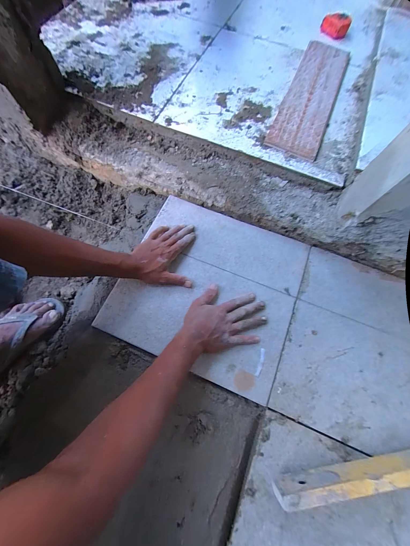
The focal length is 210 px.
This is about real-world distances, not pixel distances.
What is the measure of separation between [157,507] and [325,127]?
92.4cm

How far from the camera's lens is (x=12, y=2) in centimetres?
41.2

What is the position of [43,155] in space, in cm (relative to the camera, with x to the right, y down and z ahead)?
(-48.3, -35.2, 62.3)

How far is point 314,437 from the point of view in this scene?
0.399 metres

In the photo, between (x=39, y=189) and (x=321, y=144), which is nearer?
(x=321, y=144)

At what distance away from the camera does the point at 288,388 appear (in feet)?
1.397

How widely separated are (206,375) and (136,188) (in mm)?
521

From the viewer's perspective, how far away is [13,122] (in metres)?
0.544

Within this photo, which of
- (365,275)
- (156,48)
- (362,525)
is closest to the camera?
(362,525)

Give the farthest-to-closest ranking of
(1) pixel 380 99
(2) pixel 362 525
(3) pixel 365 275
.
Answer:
(1) pixel 380 99
(3) pixel 365 275
(2) pixel 362 525

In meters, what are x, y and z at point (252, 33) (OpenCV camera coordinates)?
(0.156, -0.794, 0.691)

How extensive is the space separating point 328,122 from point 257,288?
510 mm

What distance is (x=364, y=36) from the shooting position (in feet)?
2.497

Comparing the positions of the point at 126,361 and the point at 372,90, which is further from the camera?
the point at 372,90

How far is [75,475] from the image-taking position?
198 mm

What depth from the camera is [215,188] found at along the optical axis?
1.786 ft

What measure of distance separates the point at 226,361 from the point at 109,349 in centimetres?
24.8

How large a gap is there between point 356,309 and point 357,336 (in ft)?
0.199

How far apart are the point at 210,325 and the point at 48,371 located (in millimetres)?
370

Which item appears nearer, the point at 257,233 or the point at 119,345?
the point at 119,345

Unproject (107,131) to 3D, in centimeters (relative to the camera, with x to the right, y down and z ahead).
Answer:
(-26.7, -38.8, 57.3)

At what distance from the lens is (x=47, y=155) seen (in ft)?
2.037

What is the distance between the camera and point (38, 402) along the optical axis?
43.8 cm
